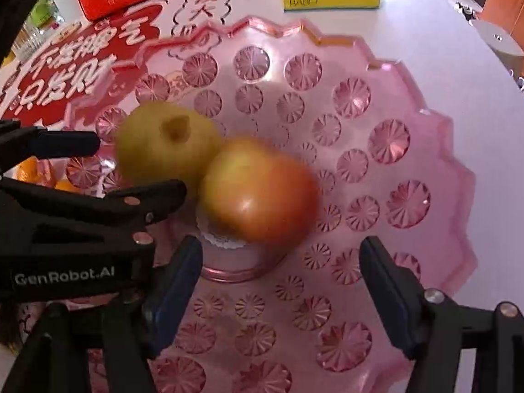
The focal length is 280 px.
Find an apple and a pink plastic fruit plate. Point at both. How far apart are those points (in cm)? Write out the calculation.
Apple: at (260, 194), depth ≈ 13.4 cm
Pink plastic fruit plate: at (288, 351), depth ≈ 11.7 cm
Offset across the image ≈ 7.9 cm
Depth offset = 13.4 - 11.7 = 1.7 cm
Straight-line distance = sqrt(offset across the image^2 + depth offset^2) = sqrt(7.9^2 + 1.7^2) = 8.1 cm
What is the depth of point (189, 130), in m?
0.16
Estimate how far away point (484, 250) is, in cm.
16.5
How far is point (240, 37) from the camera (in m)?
0.20
